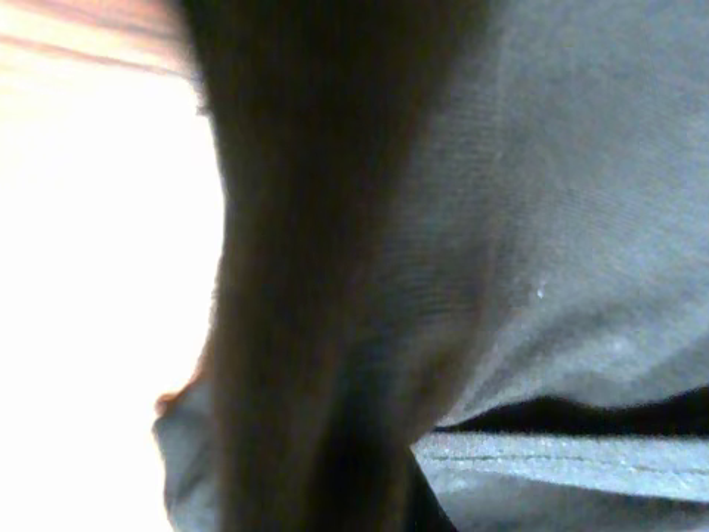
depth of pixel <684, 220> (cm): 9.9
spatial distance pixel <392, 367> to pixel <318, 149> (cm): 4.4
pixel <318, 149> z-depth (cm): 7.6
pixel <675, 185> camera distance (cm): 9.4
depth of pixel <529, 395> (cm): 12.5
